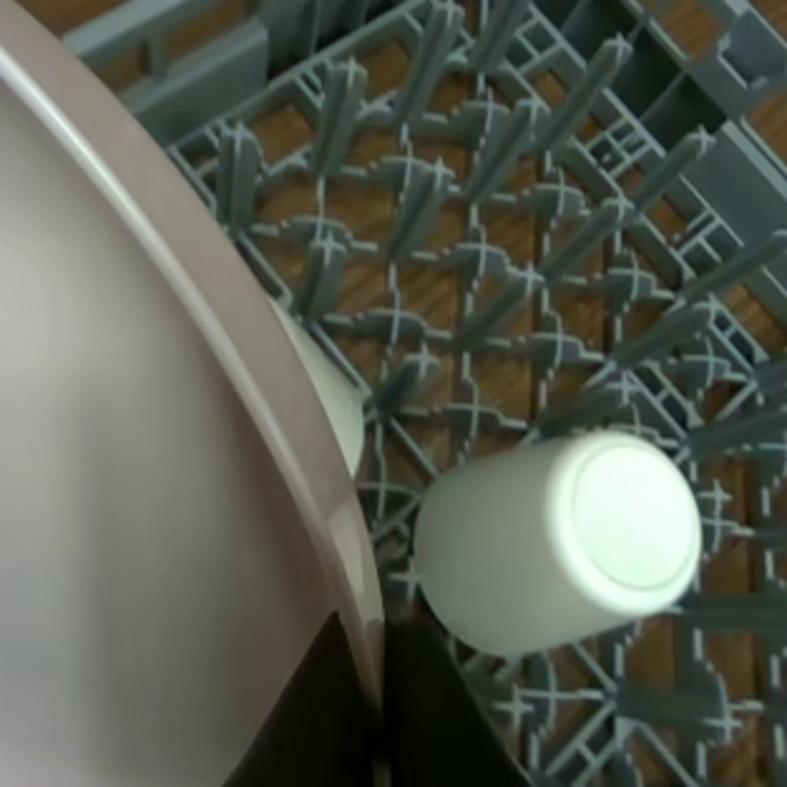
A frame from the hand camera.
Q1. If one arm comes in from the left edge of the photo and another from the right, which arm is nearer to the white cup located at (561, 534), right or left?
A1. Right.

Q2. Want the white cup located at (561, 534) farther from the image centre? Push it from which side, right or left?
A2. Left.

